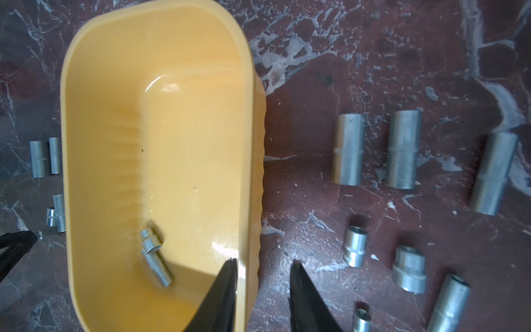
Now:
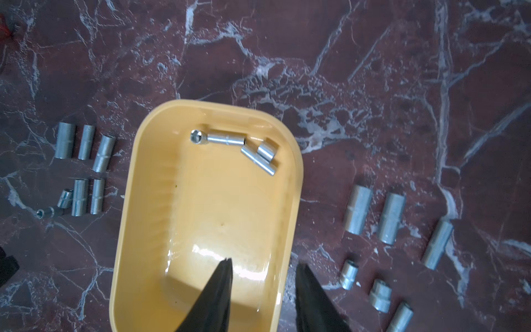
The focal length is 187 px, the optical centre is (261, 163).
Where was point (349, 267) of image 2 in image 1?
[354, 236]
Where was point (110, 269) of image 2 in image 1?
hidden
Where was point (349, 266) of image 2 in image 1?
[354, 235]
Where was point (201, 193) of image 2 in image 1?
[163, 180]
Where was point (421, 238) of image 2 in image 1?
[463, 171]
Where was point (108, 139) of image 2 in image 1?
hidden
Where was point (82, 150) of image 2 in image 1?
[53, 164]
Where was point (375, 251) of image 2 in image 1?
[390, 205]
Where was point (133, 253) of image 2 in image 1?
[89, 259]
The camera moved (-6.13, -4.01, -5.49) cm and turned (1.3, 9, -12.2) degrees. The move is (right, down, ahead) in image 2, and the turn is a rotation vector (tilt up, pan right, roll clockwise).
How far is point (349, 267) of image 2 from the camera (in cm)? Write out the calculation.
In image 1: (354, 236)
Lens distortion: small, but non-square pixels can throw off triangulation
Estimated depth: about 20.0 cm
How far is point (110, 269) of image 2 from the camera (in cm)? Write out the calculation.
In image 1: hidden, so can't triangulate
Estimated depth: about 26.4 cm
